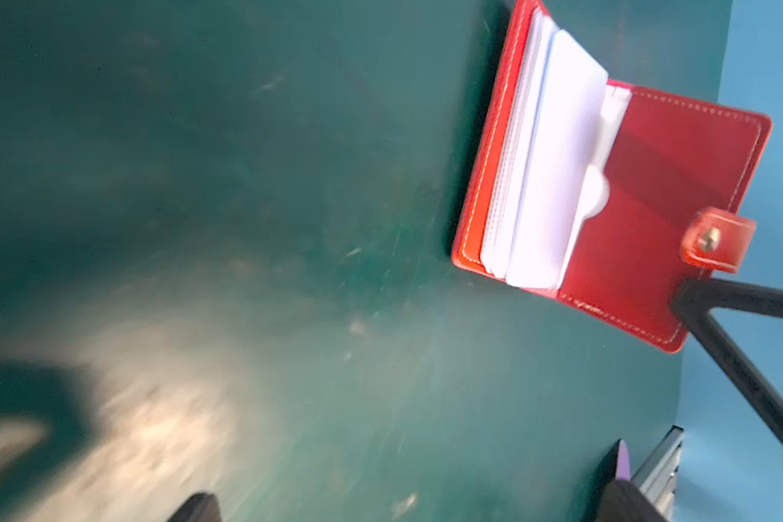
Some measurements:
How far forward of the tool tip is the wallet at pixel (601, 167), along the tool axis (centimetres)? 15.0 cm
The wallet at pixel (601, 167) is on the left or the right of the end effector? right
